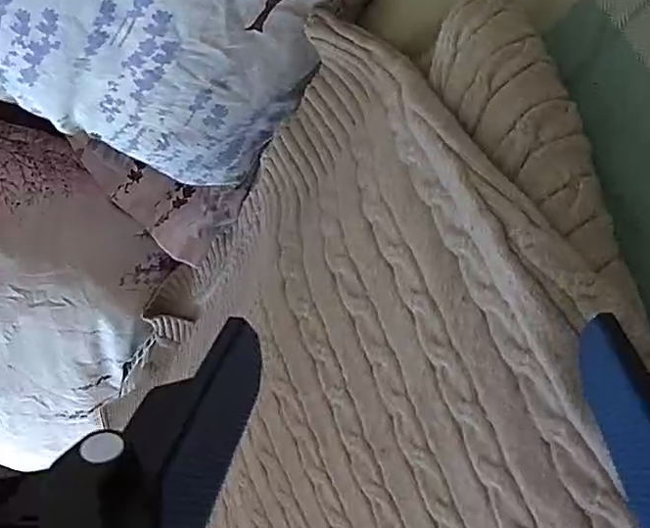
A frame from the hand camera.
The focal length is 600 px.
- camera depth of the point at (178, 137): 12.0 inches
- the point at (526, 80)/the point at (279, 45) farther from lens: the point at (279, 45)
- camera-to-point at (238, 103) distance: 11.0 inches
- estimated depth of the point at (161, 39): 9.3 inches
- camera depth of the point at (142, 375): 19.4 inches
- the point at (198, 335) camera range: 15.3 inches
